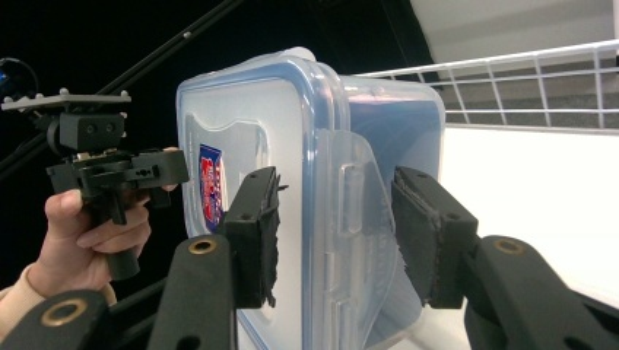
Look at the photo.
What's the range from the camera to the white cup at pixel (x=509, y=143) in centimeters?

not in view

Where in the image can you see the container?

(x=314, y=188)

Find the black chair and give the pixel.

no black chair visible

